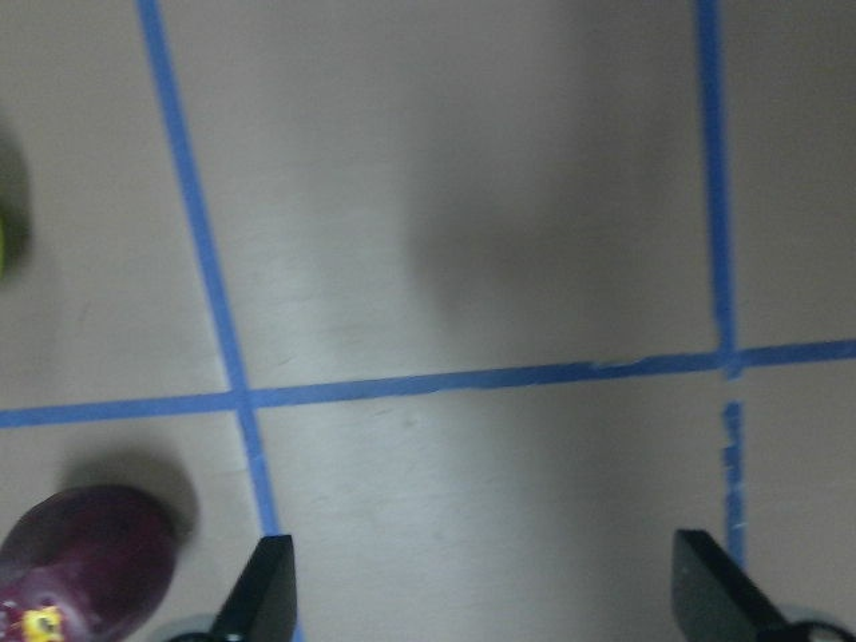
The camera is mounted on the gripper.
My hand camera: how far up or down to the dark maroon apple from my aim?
down 55 mm

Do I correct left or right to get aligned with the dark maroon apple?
left

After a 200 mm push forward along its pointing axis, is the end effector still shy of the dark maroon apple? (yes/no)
no

